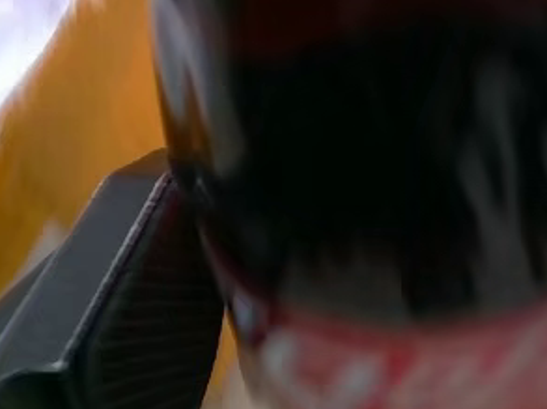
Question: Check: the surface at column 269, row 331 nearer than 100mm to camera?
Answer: yes

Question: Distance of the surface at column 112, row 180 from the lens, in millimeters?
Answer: 76mm

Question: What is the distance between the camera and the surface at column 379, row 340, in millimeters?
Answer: 62mm

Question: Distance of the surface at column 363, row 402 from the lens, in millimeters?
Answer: 68mm

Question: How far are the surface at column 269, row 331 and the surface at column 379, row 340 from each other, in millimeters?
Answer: 11mm

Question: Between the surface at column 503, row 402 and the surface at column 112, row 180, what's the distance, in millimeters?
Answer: 43mm

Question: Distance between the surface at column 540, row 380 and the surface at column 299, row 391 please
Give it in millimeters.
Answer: 22mm

